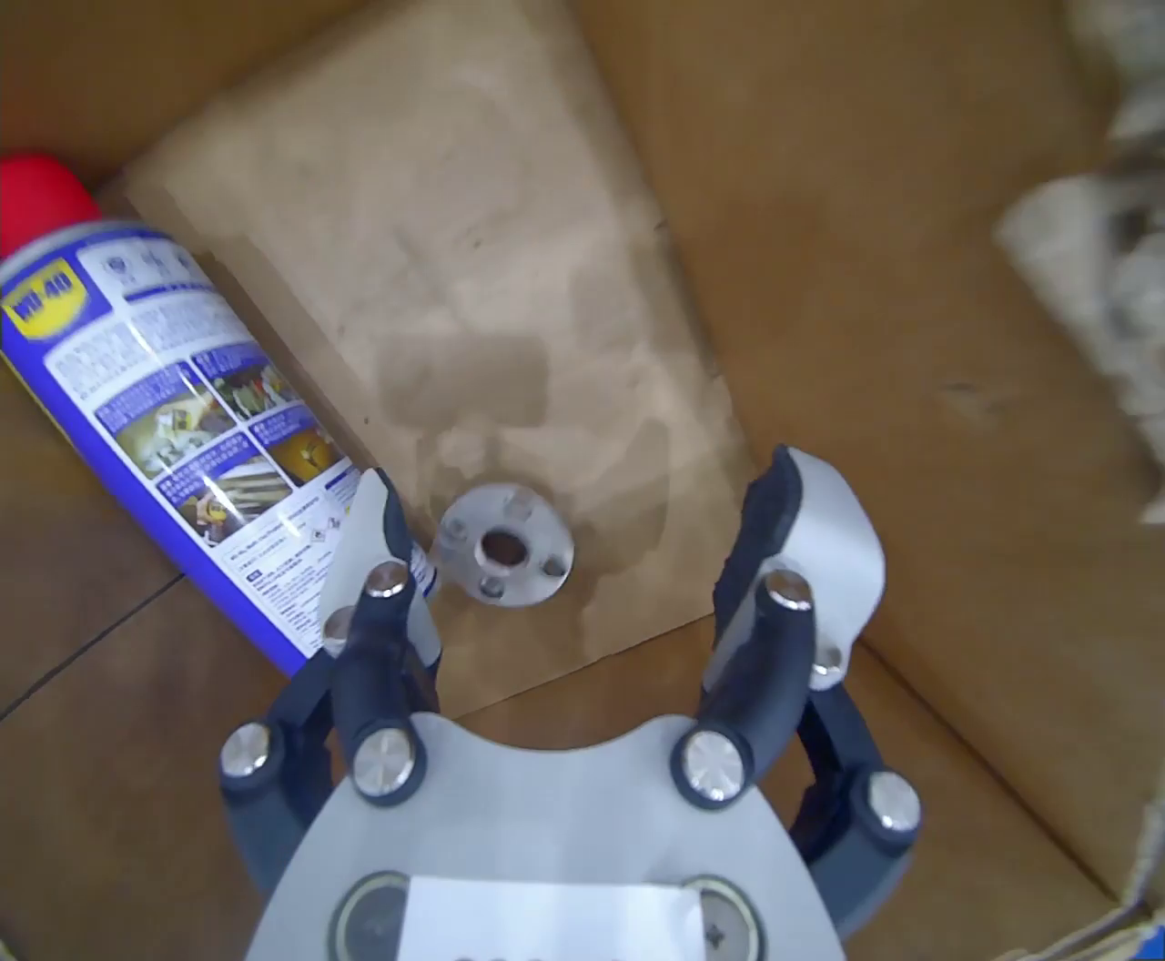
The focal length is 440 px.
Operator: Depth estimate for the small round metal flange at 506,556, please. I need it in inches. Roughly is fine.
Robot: Somewhere near 7 inches.
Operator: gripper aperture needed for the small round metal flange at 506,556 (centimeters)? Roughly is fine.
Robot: Around 6 centimeters, I'd say.
